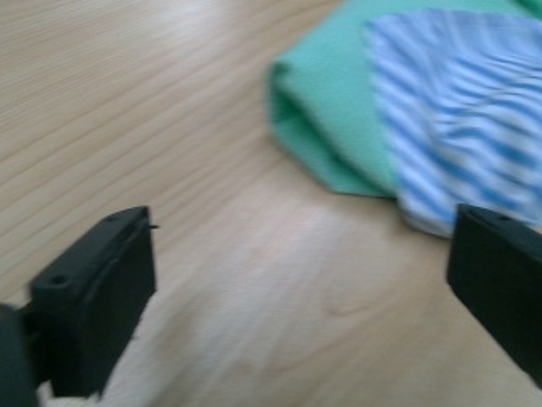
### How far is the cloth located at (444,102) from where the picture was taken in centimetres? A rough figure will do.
Somewhere near 16 cm.

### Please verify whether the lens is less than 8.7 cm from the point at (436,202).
No

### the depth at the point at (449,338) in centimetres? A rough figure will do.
Estimated at 13 cm.

